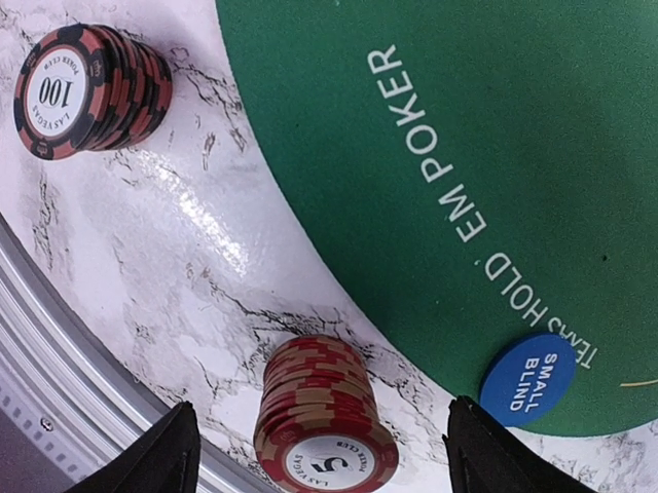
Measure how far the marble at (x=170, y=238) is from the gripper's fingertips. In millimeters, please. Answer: 83 mm
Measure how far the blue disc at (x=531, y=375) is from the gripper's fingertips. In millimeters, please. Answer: 93 mm
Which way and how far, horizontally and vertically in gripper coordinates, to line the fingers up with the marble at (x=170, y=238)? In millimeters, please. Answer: left: 56 mm / up: 35 mm
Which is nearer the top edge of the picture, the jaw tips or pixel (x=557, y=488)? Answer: the jaw tips
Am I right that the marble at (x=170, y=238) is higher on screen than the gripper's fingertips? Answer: yes
